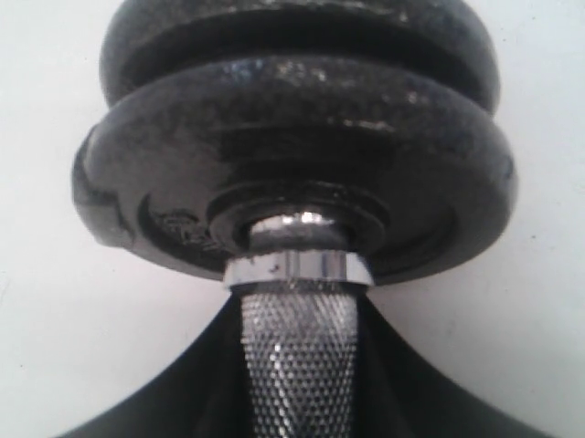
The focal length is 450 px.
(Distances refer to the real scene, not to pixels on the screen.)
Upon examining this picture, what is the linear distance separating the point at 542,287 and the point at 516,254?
1.3 cm

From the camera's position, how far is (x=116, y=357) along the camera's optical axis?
0.582 ft

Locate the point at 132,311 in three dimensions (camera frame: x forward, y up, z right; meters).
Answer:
(0.181, -0.045, -0.063)

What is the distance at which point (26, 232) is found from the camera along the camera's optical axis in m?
0.208

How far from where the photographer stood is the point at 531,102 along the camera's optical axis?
6.33 inches

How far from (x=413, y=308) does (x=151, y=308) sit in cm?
10.0

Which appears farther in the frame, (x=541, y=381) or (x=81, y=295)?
(x=81, y=295)

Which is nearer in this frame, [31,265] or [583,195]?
[583,195]

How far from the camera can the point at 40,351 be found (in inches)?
7.44

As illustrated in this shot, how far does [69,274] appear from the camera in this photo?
0.642 ft

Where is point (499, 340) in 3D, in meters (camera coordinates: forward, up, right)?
(0.143, -0.045, 0.066)

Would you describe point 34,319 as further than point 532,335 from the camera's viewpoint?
Yes

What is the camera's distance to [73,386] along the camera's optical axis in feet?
0.587

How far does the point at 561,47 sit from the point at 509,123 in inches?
1.33

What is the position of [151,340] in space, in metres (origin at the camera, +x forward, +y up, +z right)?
(0.174, -0.055, -0.054)

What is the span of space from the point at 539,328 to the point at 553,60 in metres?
0.094

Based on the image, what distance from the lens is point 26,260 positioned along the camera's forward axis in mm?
204

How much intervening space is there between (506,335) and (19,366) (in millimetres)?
189

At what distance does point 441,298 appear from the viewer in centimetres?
15.0

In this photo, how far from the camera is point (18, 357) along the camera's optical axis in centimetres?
19.2
